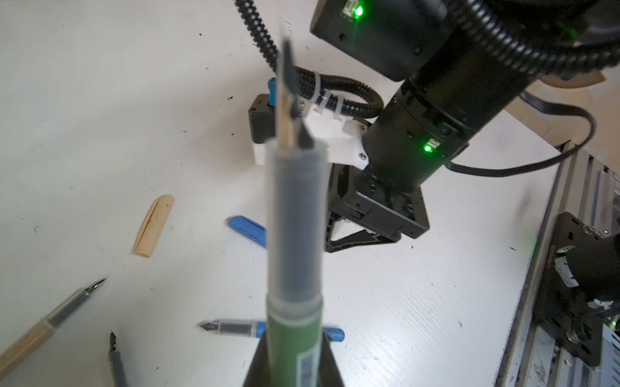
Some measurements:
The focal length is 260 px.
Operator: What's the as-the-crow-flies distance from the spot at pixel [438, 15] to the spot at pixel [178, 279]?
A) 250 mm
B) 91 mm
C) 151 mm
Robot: A)
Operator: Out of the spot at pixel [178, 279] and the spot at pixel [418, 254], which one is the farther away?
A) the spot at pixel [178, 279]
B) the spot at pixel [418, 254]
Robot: B)
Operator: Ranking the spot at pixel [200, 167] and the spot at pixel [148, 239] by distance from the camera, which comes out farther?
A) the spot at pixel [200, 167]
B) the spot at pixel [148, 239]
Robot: A)
